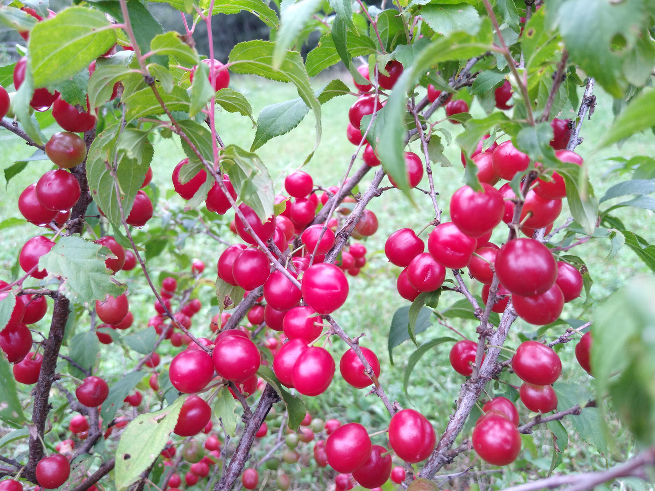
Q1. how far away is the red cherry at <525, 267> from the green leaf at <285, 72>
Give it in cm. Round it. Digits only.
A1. 11

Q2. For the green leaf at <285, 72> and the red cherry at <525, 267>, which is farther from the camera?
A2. green leaf

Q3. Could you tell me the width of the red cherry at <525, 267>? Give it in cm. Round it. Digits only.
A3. 2

